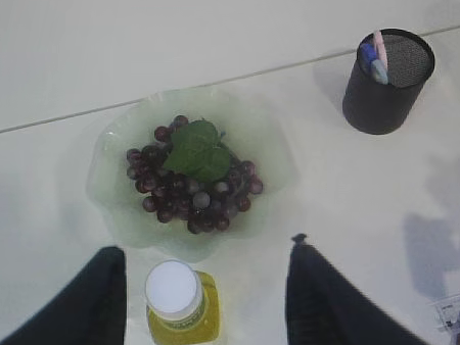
Facing the same way as the lens, would the pen holder located at [376, 107] be off to your right or left?
Answer: right
To group a napkin with the pen holder located at [376, 107], which side of the photo, right or left, should it be placed on?
Answer: right
